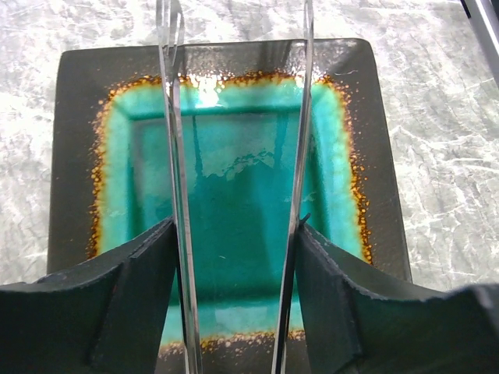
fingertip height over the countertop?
0.054 m
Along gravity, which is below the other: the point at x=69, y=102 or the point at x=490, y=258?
the point at x=490, y=258
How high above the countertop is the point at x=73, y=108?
0.025 m
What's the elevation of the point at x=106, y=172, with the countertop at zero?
0.017 m
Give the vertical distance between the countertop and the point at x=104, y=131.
0.018 m
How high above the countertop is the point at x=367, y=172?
0.019 m
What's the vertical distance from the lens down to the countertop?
0.204 m
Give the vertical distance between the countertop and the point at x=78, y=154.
0.022 m
